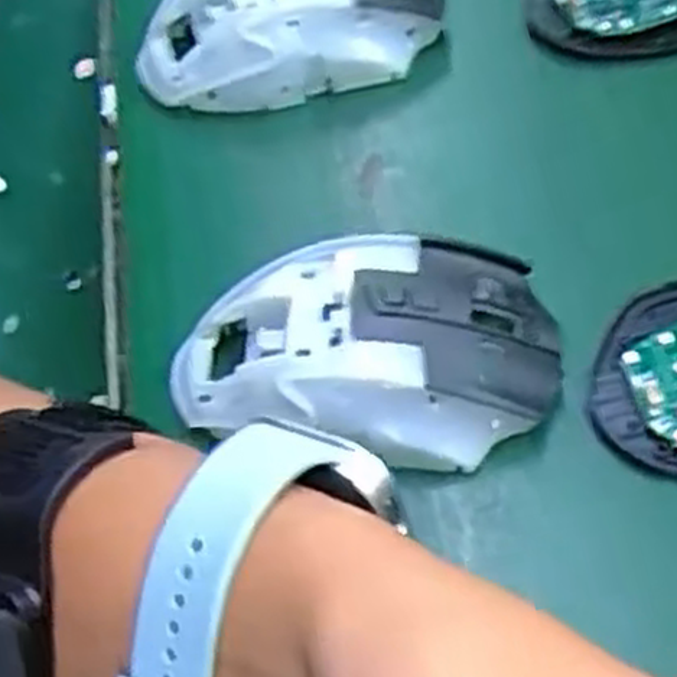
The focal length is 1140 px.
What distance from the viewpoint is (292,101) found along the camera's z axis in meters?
0.433

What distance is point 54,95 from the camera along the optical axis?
17.41 inches

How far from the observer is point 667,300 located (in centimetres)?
36.2

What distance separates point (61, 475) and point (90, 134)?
213mm

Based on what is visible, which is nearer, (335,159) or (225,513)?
(225,513)

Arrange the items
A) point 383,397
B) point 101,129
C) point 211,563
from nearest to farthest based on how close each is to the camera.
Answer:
1. point 211,563
2. point 383,397
3. point 101,129

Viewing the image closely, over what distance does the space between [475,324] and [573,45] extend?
0.160m

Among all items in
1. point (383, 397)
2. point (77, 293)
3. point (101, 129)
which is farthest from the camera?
point (101, 129)

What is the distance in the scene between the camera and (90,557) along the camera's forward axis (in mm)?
240

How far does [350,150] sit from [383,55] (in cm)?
4.1

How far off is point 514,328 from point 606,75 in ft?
0.497

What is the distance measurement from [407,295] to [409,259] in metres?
0.016

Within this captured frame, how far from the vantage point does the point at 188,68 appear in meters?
0.434

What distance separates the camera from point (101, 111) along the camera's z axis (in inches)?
17.29

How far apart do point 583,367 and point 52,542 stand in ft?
0.571

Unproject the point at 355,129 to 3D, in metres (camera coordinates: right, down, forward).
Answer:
(0.007, -0.076, 0.429)

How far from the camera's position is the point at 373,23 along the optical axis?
0.427m

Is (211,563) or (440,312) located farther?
(440,312)

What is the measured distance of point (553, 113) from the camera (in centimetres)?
43.9

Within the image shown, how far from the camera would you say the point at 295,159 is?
427 millimetres

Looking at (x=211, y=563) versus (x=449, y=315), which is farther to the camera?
(x=449, y=315)

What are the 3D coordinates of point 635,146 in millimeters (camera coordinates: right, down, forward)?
(114, -74, 439)

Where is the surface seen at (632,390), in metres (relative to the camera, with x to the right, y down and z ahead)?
(0.089, 0.015, 0.338)
